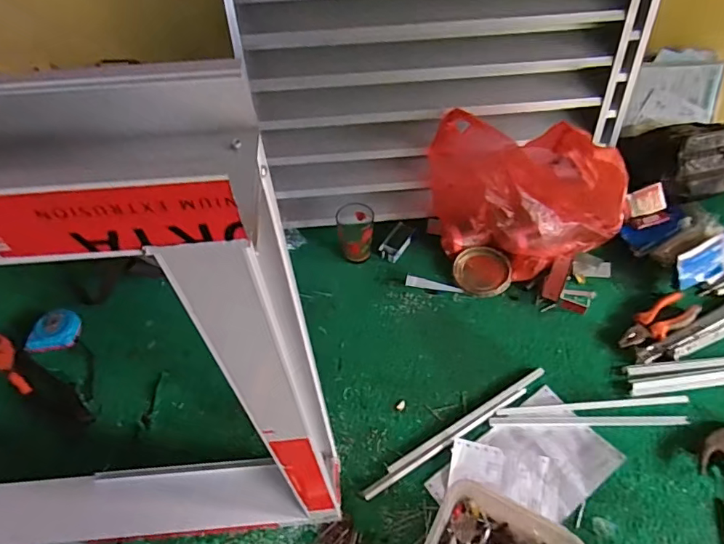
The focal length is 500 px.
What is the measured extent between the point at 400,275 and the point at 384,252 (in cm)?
5.5

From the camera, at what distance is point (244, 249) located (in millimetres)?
204

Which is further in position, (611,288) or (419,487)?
(611,288)

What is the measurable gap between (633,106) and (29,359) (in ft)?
3.946

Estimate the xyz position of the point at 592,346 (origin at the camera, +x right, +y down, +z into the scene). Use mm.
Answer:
(357, 115, 768)

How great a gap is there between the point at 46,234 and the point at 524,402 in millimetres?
675

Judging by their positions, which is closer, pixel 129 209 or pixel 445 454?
pixel 129 209

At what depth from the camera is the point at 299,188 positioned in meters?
0.893

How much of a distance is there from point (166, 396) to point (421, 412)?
0.378 meters

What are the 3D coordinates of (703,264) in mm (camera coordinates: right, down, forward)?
(562, -13, 817)

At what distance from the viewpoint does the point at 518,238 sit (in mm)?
844

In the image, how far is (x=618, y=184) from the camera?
0.729m

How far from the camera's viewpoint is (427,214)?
3.026ft

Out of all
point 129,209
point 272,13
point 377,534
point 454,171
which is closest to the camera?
point 129,209

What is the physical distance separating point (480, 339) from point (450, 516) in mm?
274

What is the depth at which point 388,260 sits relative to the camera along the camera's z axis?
889 mm

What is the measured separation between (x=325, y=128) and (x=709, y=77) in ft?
2.571

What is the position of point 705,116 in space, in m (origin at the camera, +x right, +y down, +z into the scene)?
(0.707, -0.319, 1.021)

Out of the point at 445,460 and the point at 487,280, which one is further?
the point at 487,280

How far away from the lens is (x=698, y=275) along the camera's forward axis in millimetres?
810

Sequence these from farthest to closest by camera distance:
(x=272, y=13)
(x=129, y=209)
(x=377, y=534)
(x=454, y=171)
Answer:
1. (x=454, y=171)
2. (x=272, y=13)
3. (x=377, y=534)
4. (x=129, y=209)

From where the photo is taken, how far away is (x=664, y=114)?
1.025 metres

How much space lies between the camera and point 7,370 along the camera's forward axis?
750mm
